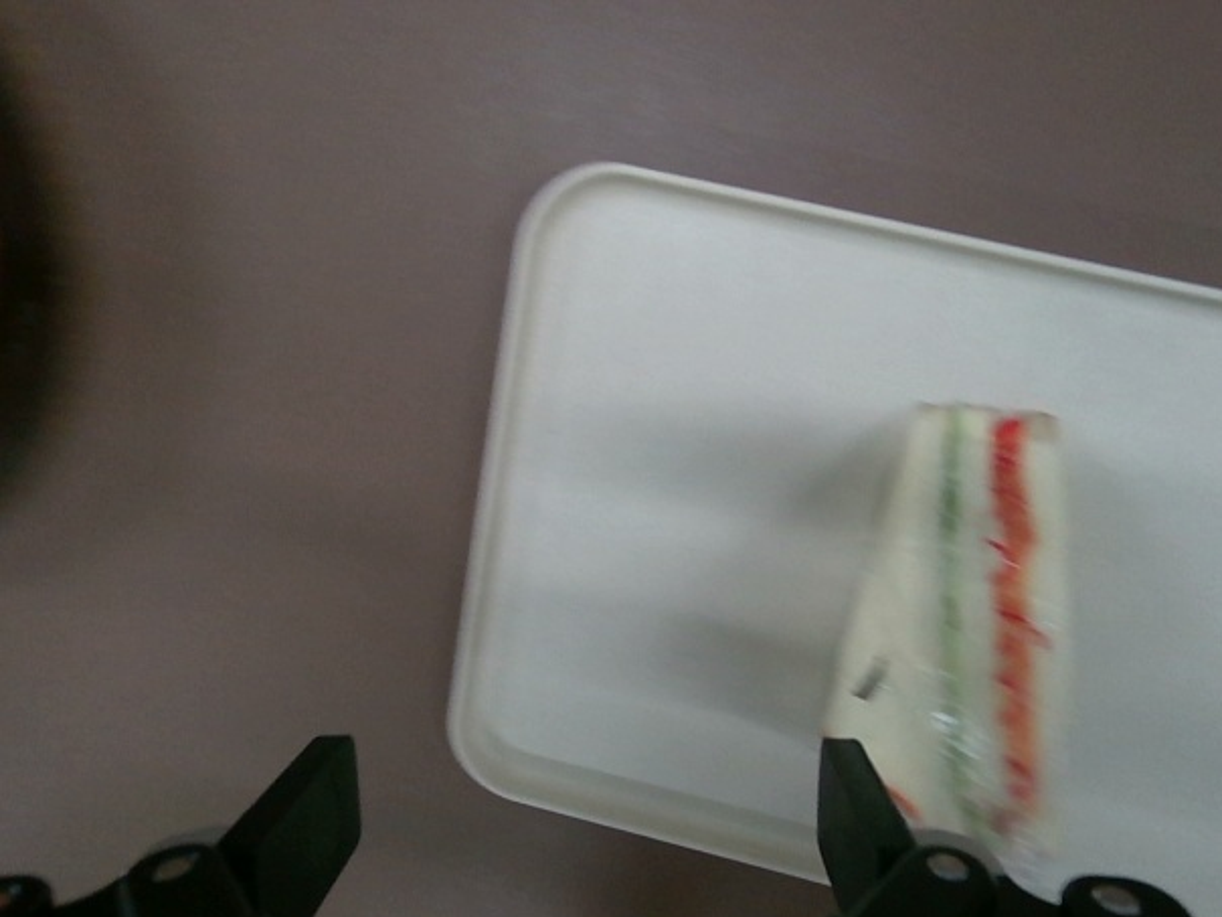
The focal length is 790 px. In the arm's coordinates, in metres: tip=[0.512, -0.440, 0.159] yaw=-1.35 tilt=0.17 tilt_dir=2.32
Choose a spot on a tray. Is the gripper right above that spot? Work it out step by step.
Tray: at (668, 505)
Spot straight below the gripper: (676, 532)
Gap right in the image ≈ -0.002 m
Gap up in the image ≈ 0.012 m
Image right, in the arm's axes = (cos(yaw), sin(yaw)) = (cos(-1.35), sin(-1.35)) = (0.219, -0.976)
Image up, in the arm's axes = (-sin(yaw), cos(yaw)) = (0.976, 0.219)
Move = gap right * image right + gap up * image up = -0.002 * (0.219, -0.976) + 0.012 * (0.976, 0.219) = (0.011, 0.005) m
Goal = tip + move = (0.512, -0.440) + (0.011, 0.005) = (0.523, -0.435) m
Distance to move = sqrt(0.011^2 + 0.005^2) = 0.012 m
Lined up (within 0.02 m)? 0.012 < 0.02, so yes
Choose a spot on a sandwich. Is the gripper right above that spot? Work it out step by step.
Sandwich: at (970, 638)
Spot straight below the gripper: (676, 532)
Gap right in the image ≈ 0.100 m
Gap up in the image ≈ -0.013 m
Image right, in the arm's axes = (cos(yaw), sin(yaw)) = (cos(-1.35), sin(-1.35)) = (0.219, -0.976)
Image up, in the arm's axes = (-sin(yaw), cos(yaw)) = (0.976, 0.219)
Move = gap right * image right + gap up * image up = 0.100 * (0.219, -0.976) + (-0.013) * (0.976, 0.219) = (0.009, -0.100) m
Goal = tip + move = (0.512, -0.440) + (0.009, -0.100) = (0.521, -0.540) m
Distance to move = sqrt(0.009^2 + (-0.100)^2) = 0.100 m
Lined up (within 0.02 m)? 0.100 >= 0.02, so no
